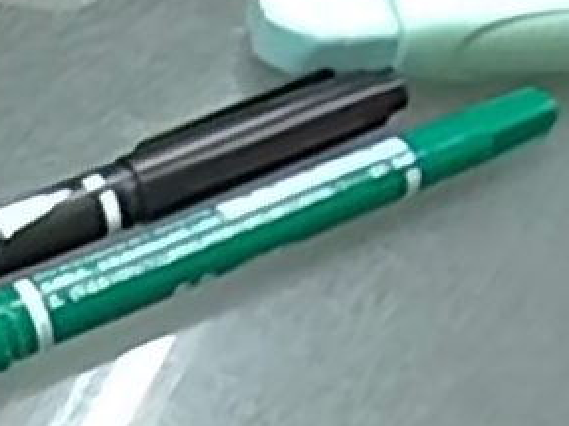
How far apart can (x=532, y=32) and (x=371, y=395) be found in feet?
0.22

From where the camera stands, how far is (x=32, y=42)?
0.792 ft

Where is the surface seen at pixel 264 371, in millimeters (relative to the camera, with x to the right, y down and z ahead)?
(-3, 22, 209)

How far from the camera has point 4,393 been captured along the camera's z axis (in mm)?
203

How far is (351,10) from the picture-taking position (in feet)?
0.78

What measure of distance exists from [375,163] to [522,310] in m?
0.03

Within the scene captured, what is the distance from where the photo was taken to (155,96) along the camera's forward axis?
237mm

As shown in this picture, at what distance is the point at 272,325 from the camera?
0.21 metres

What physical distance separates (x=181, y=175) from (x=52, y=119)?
27mm

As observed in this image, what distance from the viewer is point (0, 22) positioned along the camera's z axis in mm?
245

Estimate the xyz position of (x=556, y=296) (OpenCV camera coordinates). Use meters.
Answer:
(0.039, 0.012, 0.225)

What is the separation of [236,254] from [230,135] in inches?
0.87

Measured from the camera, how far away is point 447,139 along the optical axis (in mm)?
229

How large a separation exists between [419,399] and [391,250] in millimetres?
25

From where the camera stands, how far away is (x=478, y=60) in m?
0.24

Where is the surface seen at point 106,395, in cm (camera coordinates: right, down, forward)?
(-2.5, 2.5, 20.3)

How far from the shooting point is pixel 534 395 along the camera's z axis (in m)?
0.21
